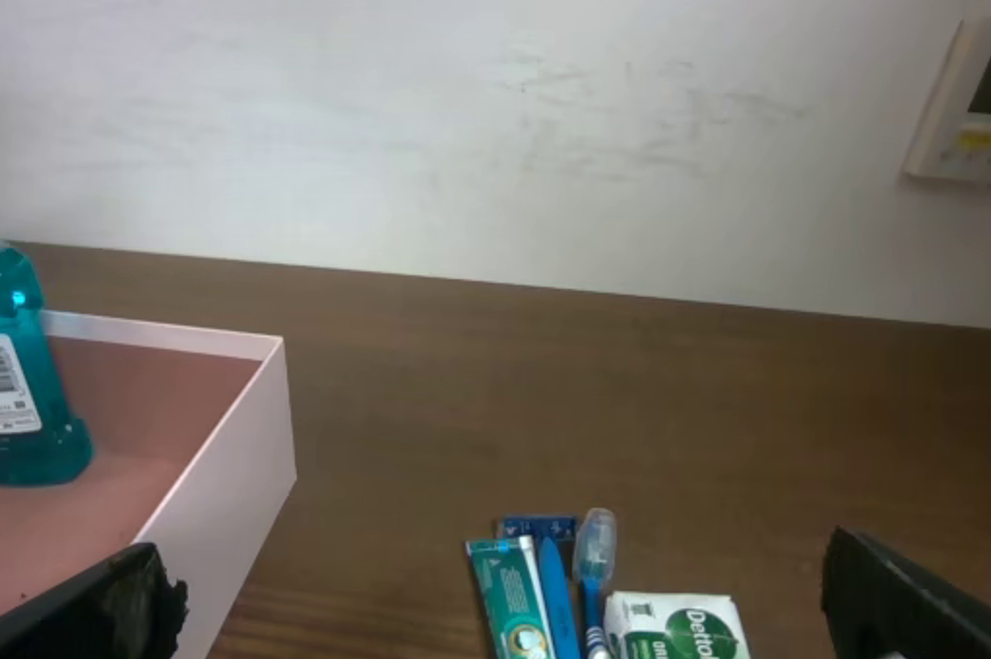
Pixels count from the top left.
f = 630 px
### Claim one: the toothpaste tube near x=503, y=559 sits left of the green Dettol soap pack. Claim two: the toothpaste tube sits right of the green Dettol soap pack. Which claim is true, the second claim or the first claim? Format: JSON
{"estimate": "the first claim"}

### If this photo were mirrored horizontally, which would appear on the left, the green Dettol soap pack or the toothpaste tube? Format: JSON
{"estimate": "the green Dettol soap pack"}

